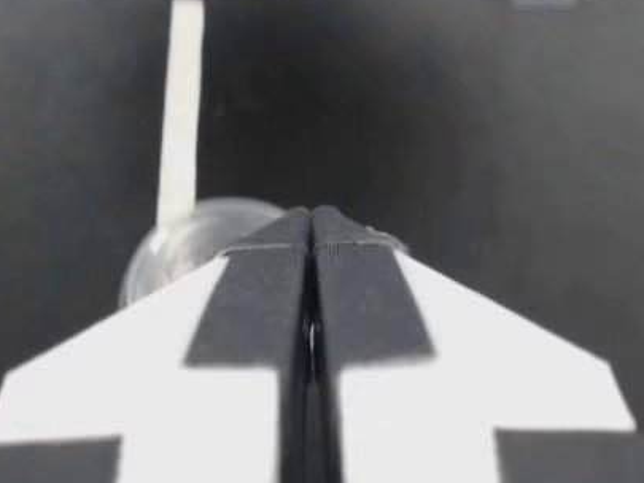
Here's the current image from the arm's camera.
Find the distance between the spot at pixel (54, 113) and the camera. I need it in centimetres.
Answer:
roughly 26.8cm
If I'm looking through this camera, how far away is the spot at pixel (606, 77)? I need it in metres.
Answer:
roughly 0.282m
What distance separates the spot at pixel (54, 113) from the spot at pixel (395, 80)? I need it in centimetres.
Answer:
roughly 9.2cm
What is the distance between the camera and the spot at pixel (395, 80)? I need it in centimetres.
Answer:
roughly 27.8cm
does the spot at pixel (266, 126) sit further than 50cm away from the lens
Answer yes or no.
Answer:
no
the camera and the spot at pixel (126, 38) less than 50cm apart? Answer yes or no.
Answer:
yes
